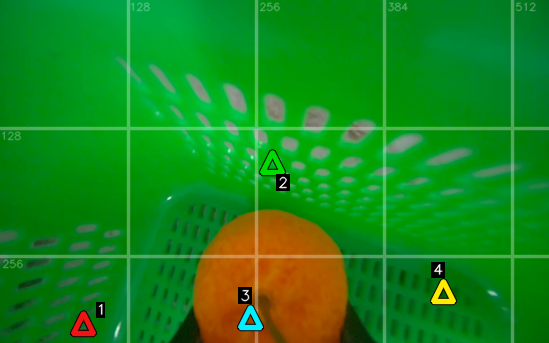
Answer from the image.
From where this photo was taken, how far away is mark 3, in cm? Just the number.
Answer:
5.9
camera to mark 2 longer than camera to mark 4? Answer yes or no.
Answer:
no
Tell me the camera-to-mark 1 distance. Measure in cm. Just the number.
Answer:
9.1
